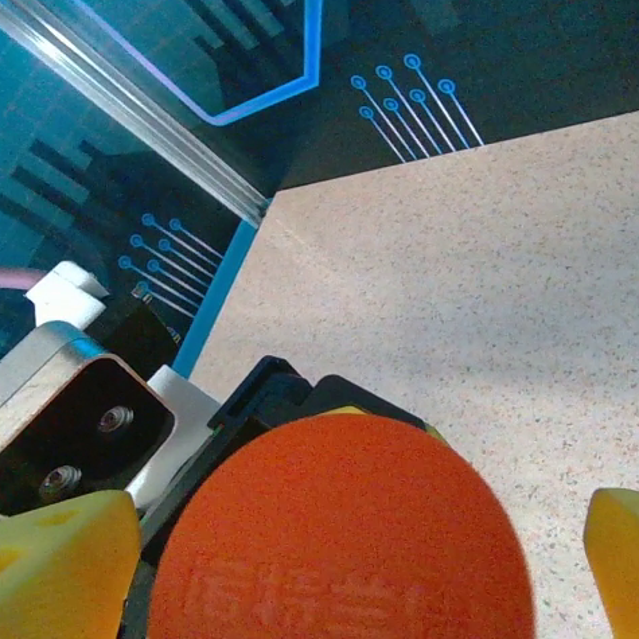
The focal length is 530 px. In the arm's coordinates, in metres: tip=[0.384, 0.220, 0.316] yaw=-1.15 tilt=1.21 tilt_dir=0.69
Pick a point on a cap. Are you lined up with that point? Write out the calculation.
Cap: at (324, 532)
Where the gripper would land, going straight down: (360, 517)
Gap right in the picture ≈ 0.013 m, after correcting for the viewing angle (in raw pixels, the point is left of the landing spot)
Gap up in the picture ≈ -0.010 m
Picture right, in the arm's axes = (cos(yaw), sin(yaw)) = (cos(-1.15), sin(-1.15)) = (0.408, -0.913)
Picture up, in the arm's axes = (-sin(yaw), cos(yaw)) = (0.913, 0.408)
Move = gap right × picture right + gap up × picture up = 0.013 × (0.408, -0.913) + (-0.010) × (0.913, 0.408) = (-0.004, -0.016) m
Target = tip + move = (0.384, 0.220) + (-0.004, -0.016) = (0.380, 0.204) m
Length of the move = √((-0.004)² + (-0.016)²) = 0.016 m
Lined up (within 0.02 m)? 0.016 < 0.02, so yes
